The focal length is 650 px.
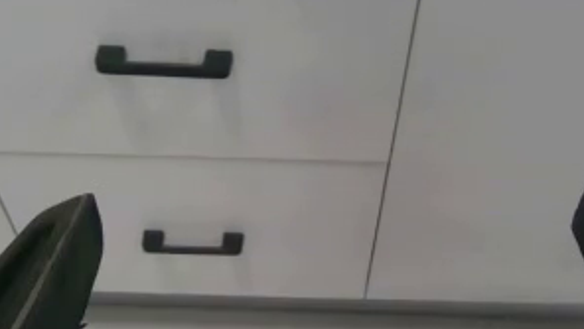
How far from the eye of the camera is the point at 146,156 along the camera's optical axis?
1.951 ft

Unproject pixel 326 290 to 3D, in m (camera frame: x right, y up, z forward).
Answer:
(0.038, -0.144, 0.725)

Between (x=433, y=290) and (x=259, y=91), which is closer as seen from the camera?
(x=259, y=91)

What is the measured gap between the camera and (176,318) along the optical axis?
83.4 centimetres

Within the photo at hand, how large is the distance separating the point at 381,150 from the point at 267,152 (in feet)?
0.334

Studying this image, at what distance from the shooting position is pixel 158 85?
1.776 feet

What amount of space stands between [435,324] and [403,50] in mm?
459

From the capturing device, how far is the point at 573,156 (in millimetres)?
582

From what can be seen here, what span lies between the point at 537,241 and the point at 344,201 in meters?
0.209

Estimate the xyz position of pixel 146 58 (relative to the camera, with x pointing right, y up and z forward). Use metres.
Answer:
(-0.115, 0.082, 0.523)

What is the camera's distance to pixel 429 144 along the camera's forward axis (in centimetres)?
57.7

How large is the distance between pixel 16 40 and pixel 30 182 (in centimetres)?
15.8

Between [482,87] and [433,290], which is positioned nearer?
[482,87]

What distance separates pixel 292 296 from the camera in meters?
0.737

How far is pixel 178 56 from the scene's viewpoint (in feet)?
1.710

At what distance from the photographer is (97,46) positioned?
516 millimetres

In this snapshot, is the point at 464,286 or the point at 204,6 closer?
the point at 204,6

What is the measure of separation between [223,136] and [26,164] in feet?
0.623

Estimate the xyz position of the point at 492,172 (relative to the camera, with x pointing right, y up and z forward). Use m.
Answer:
(0.182, -0.008, 0.598)

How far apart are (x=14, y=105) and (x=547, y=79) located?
439 millimetres

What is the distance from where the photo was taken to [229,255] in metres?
0.661
